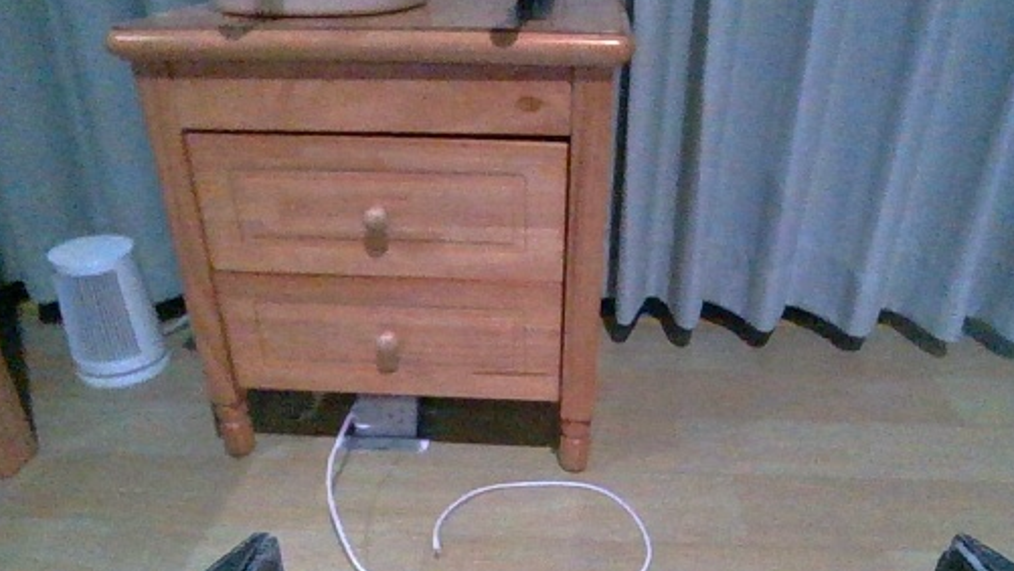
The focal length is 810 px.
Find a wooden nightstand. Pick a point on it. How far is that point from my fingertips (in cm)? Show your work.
Where the fingertips would meet: at (601, 563), depth ≈ 10.0 cm
Wooden nightstand: at (387, 183), depth ≈ 80.6 cm
Forward = object depth - fingertip depth = 80.6 - 10.0 = 70.6 cm
Right of the fingertips ≈ -15.9 cm
Down from the fingertips ≈ -22.2 cm
Distance = sqrt(forward^2 + right^2 + down^2) = sqrt(70.6^2 + (-15.9)^2 + (-22.2)^2) = 75.7 cm
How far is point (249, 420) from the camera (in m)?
0.997
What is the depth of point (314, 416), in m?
1.095
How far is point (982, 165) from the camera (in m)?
0.978
